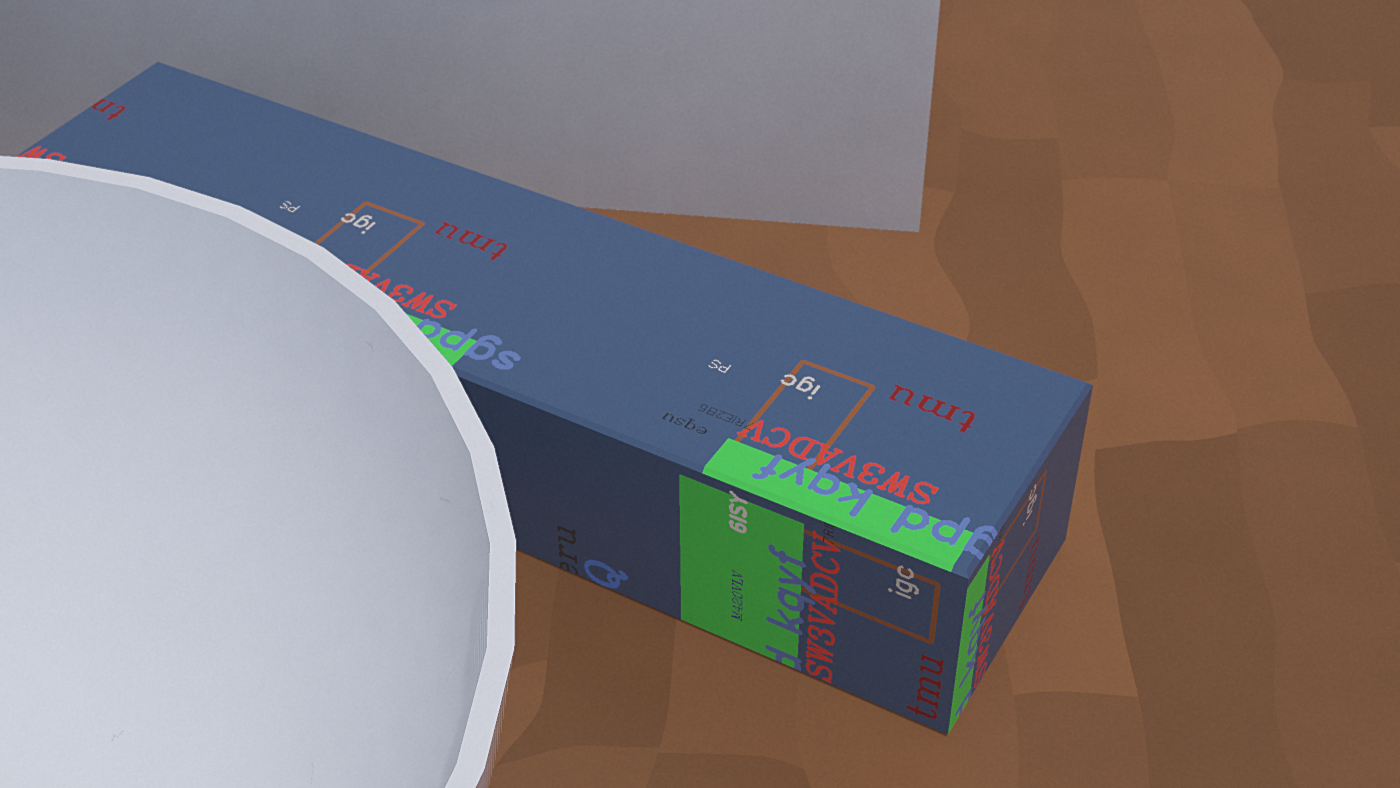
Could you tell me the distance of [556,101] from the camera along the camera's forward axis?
38.6 cm

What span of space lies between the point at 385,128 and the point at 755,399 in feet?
0.437

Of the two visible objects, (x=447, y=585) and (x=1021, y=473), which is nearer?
(x=447, y=585)

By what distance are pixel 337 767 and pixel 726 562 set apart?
7.0cm

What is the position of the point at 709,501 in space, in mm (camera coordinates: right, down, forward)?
(1, 17, 291)

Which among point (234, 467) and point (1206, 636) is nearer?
point (234, 467)

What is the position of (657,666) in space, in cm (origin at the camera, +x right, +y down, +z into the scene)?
(-0.7, 4.4, 30.7)

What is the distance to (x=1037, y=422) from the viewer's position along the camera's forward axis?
0.970 ft

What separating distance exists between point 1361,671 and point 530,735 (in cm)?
13.4

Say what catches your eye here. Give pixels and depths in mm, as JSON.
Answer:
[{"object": "box", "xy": [672, 399], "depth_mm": 300}]

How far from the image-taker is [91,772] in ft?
0.932

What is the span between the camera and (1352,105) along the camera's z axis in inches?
16.98

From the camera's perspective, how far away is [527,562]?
1.063 ft

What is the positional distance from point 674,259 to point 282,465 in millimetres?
82

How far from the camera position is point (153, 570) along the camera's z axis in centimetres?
29.1

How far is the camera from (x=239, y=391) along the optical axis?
11.05 inches

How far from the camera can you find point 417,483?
0.254 m

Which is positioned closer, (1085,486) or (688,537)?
(688,537)
